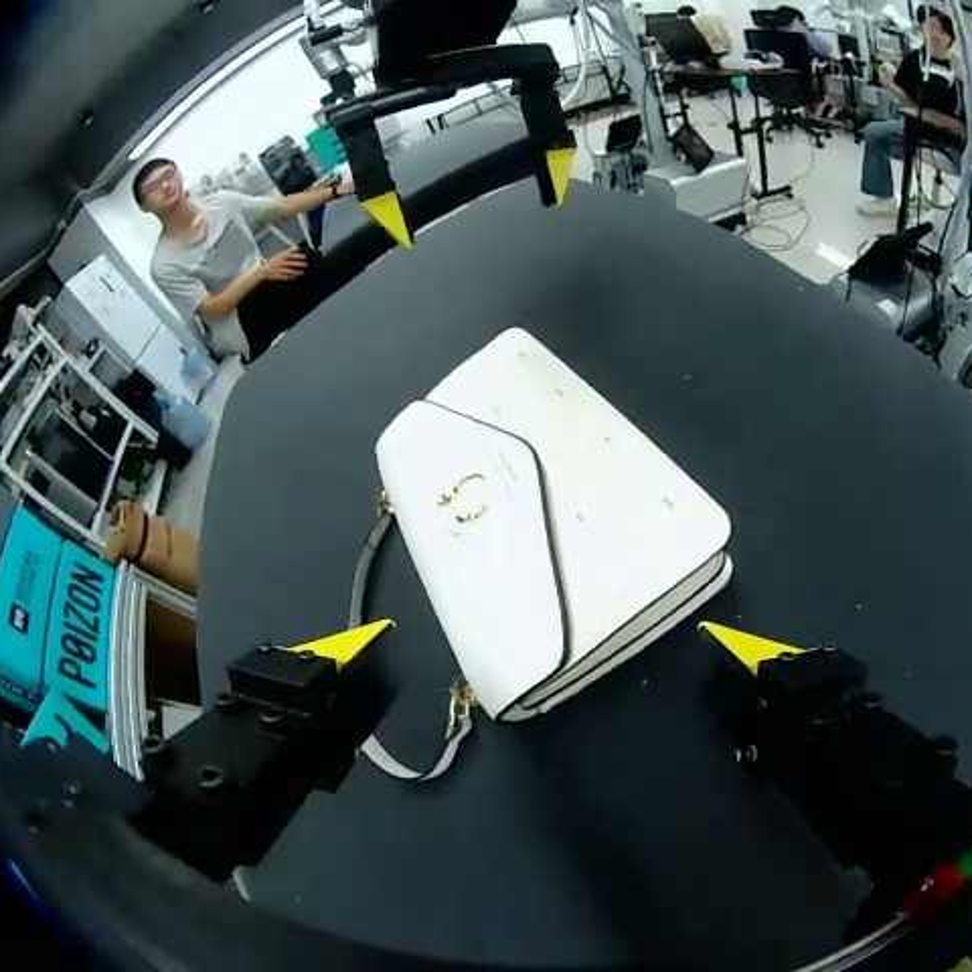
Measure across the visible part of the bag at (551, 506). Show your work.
Physical size ≈ 12.9 cm
Edge pixels: (430, 600), (645, 435)
Apparent size = √((645 - 430)² + (600 - 435)²) = 271 px
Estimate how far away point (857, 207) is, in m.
1.43
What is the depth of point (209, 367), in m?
3.08
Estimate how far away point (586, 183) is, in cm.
51.1
